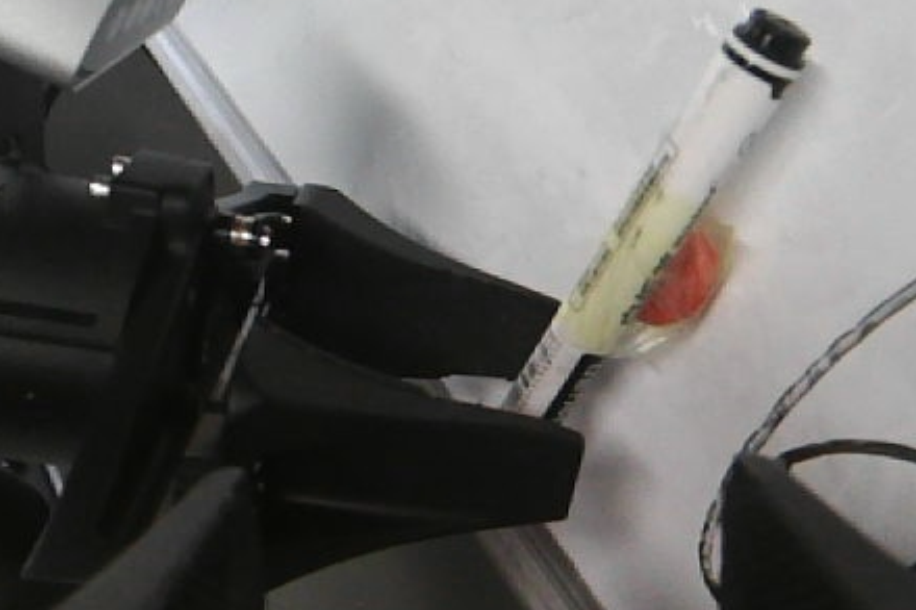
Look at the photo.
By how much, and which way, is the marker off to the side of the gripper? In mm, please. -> 36mm to the right
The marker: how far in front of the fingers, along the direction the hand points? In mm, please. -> 107mm
